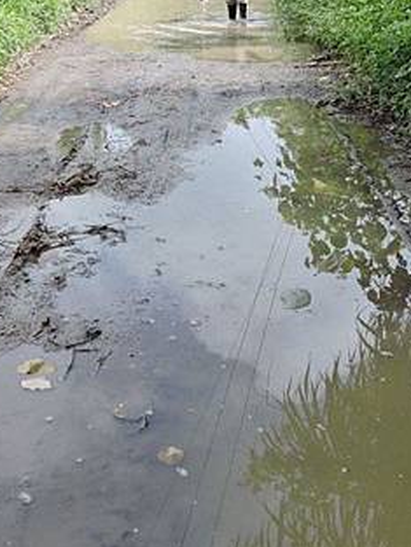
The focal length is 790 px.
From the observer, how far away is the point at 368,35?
282 inches

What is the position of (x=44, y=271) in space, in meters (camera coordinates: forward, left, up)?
(4.06, 0.83, 0.01)

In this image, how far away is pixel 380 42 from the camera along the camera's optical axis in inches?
266

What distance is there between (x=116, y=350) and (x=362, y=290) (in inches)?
52.9

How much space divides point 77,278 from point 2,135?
8.83ft

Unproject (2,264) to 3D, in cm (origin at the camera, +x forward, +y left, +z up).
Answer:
(413, 106, 5)

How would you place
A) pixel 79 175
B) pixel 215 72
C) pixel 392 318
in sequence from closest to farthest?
pixel 392 318 → pixel 79 175 → pixel 215 72

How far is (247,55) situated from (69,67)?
2.19 m

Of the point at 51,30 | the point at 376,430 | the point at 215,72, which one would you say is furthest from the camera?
the point at 51,30

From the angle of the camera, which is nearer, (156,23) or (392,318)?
(392,318)

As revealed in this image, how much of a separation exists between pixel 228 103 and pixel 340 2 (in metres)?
2.65

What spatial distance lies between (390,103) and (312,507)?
453 cm

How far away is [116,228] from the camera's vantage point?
15.0ft

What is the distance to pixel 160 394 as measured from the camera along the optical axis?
3121mm

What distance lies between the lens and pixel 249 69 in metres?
8.64

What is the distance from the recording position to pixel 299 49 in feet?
31.6

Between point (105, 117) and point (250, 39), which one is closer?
point (105, 117)

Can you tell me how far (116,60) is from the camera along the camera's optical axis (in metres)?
9.18

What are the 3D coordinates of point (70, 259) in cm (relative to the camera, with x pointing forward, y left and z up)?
(420, 72, 8)

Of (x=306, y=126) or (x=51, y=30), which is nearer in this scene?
(x=306, y=126)

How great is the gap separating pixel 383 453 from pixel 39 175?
3.38 m

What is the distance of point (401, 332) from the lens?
3.59m

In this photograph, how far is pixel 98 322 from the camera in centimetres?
361
